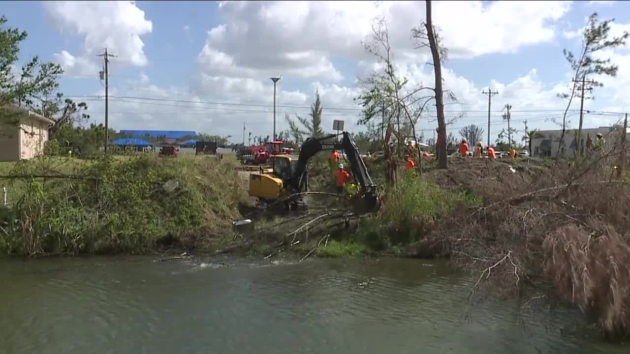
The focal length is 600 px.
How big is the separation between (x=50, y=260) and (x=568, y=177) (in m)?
13.9

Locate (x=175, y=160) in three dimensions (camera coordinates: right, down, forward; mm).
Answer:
(-5006, -594, 21641)

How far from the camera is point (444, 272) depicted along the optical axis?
15.3 m

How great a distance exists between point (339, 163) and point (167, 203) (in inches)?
280

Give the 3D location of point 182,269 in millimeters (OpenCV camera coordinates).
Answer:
(-3474, 2430, 15742)

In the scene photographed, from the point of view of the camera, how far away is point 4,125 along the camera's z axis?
2158 cm

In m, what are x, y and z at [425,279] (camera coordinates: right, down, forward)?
(2.67, 2.47, 14.46)

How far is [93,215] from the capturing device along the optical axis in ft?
59.4

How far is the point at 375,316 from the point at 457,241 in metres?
3.70

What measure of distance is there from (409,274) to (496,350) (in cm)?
595

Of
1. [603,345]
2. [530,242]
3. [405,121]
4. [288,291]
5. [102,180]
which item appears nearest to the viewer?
[603,345]

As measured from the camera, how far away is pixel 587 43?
25516 millimetres

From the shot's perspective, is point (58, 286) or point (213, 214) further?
point (213, 214)

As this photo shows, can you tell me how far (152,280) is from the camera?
1437cm

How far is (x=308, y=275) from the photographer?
1496cm

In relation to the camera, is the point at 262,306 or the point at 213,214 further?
the point at 213,214

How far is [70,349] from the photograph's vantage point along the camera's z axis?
9.43 metres

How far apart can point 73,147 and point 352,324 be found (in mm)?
17142

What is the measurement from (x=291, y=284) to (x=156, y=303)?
3129 millimetres

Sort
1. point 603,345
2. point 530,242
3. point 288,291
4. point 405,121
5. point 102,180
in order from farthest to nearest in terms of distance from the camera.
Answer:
point 405,121 → point 102,180 → point 288,291 → point 530,242 → point 603,345

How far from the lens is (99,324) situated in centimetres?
1071

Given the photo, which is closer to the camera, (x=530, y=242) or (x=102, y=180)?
(x=530, y=242)

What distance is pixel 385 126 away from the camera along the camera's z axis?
26.5m
